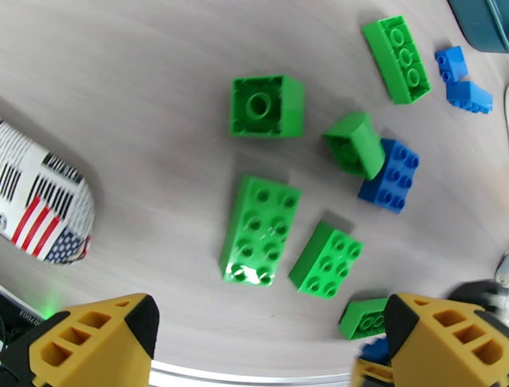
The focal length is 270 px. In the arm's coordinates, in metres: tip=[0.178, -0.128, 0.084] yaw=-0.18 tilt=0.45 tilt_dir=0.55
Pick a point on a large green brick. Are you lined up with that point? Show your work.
Large green brick: pixel (259, 230)
Where the gripper would land: (228, 255)
Offset right in the image ~ 0.018 m
Offset up in the image ~ 0.014 m
Image right, in the arm's axes = (cos(yaw), sin(yaw)) = (cos(-0.18), sin(-0.18)) = (0.984, -0.179)
Image up, in the arm's axes = (-sin(yaw), cos(yaw)) = (0.179, 0.984)
Move = offset right * image right + offset up * image up = 0.018 * (0.984, -0.179) + 0.014 * (0.179, 0.984) = (0.020, 0.011) m
Goal = tip + move = (0.178, -0.128) + (0.020, 0.011) = (0.198, -0.117) m
Length of the move = sqrt(0.020**2 + 0.011**2) = 0.023 m
Lined up (within 0.02 m)? 0.023 >= 0.02, so no
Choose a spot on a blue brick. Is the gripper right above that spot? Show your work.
Blue brick: pixel (389, 175)
Where the gripper would land: (228, 255)
Offset right in the image ~ 0.112 m
Offset up in the image ~ 0.042 m
Image right, in the arm's axes = (cos(yaw), sin(yaw)) = (cos(-0.18), sin(-0.18)) = (0.984, -0.179)
Image up, in the arm's axes = (-sin(yaw), cos(yaw)) = (0.179, 0.984)
Move = offset right * image right + offset up * image up = 0.112 * (0.984, -0.179) + 0.042 * (0.179, 0.984) = (0.118, 0.021) m
Goal = tip + move = (0.178, -0.128) + (0.118, 0.021) = (0.296, -0.107) m
Length of the move = sqrt(0.118**2 + 0.021**2) = 0.120 m
Lined up (within 0.02 m)? 0.120 >= 0.02, so no
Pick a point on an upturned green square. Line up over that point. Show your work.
Upturned green square: pixel (266, 106)
Where the gripper would land: (228, 255)
Offset right in the image ~ 0.023 m
Offset up in the image ~ 0.081 m
Image right, in the arm's axes = (cos(yaw), sin(yaw)) = (cos(-0.18), sin(-0.18)) = (0.984, -0.179)
Image up, in the arm's axes = (-sin(yaw), cos(yaw)) = (0.179, 0.984)
Move = offset right * image right + offset up * image up = 0.023 * (0.984, -0.179) + 0.081 * (0.179, 0.984) = (0.037, 0.076) m
Goal = tip + move = (0.178, -0.128) + (0.037, 0.076) = (0.215, -0.052) m
Length of the move = sqrt(0.037**2 + 0.076**2) = 0.085 m
Lined up before moving (within 0.02 m)? 0.085 >= 0.02, so no
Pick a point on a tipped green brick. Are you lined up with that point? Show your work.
Tipped green brick: pixel (353, 145)
Where the gripper would land: (228, 255)
Offset right in the image ~ 0.070 m
Offset up in the image ~ 0.062 m
Image right, in the arm's axes = (cos(yaw), sin(yaw)) = (cos(-0.18), sin(-0.18)) = (0.984, -0.179)
Image up, in the arm's axes = (-sin(yaw), cos(yaw)) = (0.179, 0.984)
Move = offset right * image right + offset up * image up = 0.070 * (0.984, -0.179) + 0.062 * (0.179, 0.984) = (0.080, 0.048) m
Goal = tip + move = (0.178, -0.128) + (0.080, 0.048) = (0.258, -0.080) m
Length of the move = sqrt(0.080**2 + 0.048**2) = 0.093 m
Lined up (within 0.02 m)? 0.093 >= 0.02, so no
